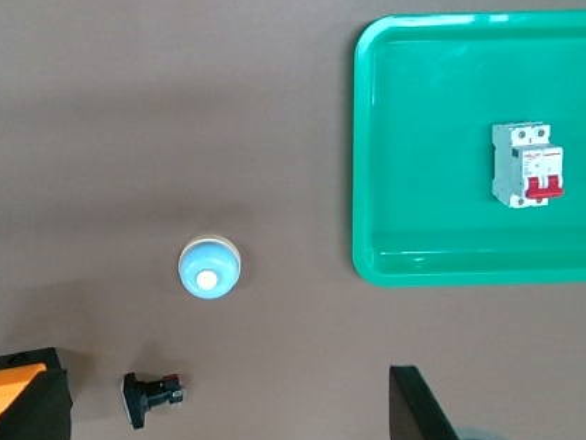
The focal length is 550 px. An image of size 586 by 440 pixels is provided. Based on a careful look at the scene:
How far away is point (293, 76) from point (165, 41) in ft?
0.413

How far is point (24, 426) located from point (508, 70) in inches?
20.47

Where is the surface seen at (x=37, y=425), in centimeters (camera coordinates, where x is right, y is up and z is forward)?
(-6.1, -4.9, 12.9)

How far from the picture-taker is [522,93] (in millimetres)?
532

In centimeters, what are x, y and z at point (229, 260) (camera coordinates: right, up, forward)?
(-6.3, -4.0, 54.2)

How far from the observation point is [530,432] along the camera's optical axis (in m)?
0.658

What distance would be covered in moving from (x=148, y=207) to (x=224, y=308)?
13.6 centimetres

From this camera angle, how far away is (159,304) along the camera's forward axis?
0.584m

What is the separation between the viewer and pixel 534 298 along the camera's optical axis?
23.76 inches

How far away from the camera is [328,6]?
49.7cm

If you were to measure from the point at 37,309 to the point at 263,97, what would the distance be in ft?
1.094

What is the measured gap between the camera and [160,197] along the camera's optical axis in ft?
1.794

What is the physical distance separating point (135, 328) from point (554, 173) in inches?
17.49

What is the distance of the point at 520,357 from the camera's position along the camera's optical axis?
62.6 centimetres

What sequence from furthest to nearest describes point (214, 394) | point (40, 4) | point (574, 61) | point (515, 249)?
point (214, 394) > point (515, 249) > point (574, 61) > point (40, 4)

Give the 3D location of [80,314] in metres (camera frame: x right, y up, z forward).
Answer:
(-0.229, -0.101, 0.583)

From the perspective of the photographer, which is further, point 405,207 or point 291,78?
point 405,207

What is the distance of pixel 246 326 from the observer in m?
0.598

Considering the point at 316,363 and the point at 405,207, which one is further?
the point at 316,363

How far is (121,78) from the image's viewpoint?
1.663 ft

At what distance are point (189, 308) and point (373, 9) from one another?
35.8 cm

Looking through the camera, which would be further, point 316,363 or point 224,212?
point 316,363

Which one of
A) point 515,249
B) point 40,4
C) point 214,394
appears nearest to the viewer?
point 40,4
